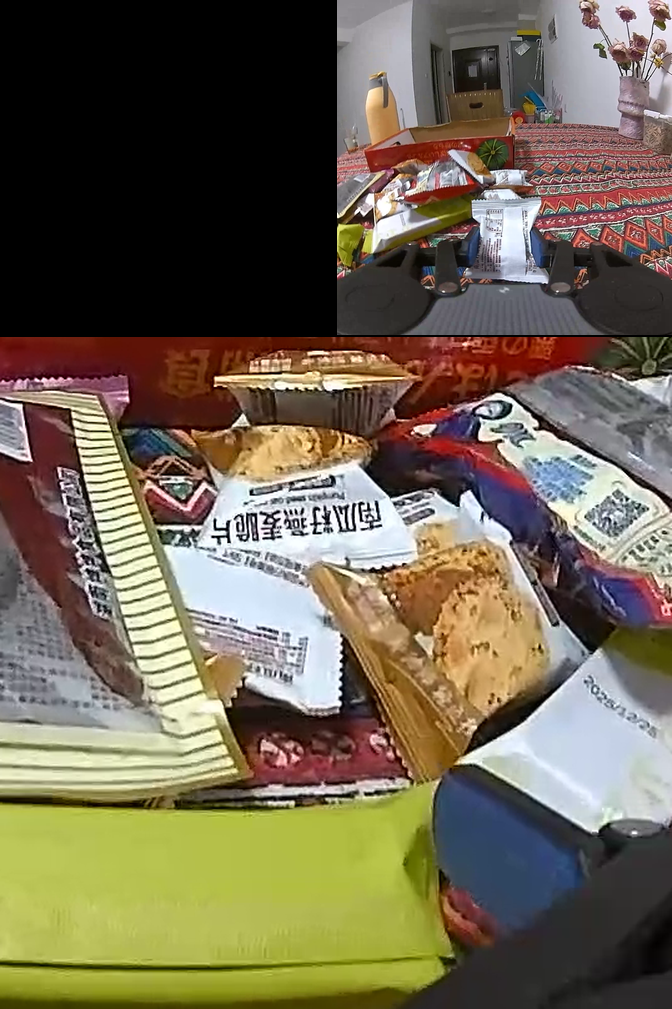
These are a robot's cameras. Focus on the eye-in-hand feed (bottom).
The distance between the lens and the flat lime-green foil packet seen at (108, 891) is fifteen centimetres.
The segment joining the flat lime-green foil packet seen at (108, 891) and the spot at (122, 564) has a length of ten centimetres.
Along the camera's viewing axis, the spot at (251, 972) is fifteen centimetres out.
